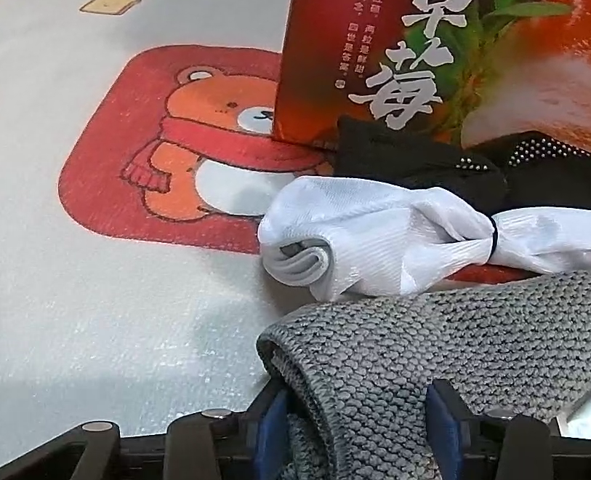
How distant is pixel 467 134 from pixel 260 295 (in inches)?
5.17

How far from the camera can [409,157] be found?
0.223 metres

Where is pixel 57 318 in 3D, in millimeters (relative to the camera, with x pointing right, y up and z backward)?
(-86, -27, -182)

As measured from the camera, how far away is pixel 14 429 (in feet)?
0.489

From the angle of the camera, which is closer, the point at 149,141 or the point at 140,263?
the point at 140,263

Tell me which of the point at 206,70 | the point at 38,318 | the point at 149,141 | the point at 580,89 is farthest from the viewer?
the point at 206,70

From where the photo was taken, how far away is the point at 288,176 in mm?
256

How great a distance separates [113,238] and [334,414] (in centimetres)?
12.5

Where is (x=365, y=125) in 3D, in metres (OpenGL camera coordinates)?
(0.029, 0.049, -0.227)

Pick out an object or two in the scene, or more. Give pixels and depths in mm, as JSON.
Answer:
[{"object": "cartoon-printed tablecloth", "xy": [3, 244], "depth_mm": 201}]

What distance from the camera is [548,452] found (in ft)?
0.264

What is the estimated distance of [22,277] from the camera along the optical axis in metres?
0.191

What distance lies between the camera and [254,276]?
0.688 ft

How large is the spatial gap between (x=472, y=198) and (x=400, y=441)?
0.125 m

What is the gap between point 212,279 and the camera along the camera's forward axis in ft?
0.674

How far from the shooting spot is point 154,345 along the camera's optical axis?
181 millimetres

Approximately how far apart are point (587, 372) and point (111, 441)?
150 millimetres

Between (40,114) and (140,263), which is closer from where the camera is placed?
(140,263)
